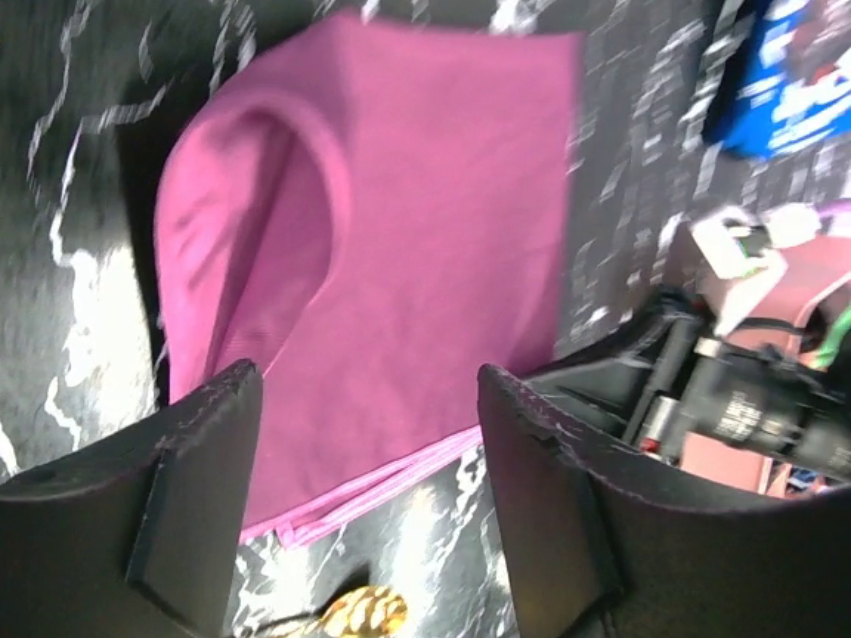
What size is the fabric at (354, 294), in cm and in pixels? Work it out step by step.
True size ≈ 27.1 cm
Endpoints: (337, 525), (376, 20)
Size in the image = √((376 - 337)² + (525 - 20)²) = 507 px
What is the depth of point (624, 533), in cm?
6.4
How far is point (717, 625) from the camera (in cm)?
5.2
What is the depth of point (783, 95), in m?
0.46
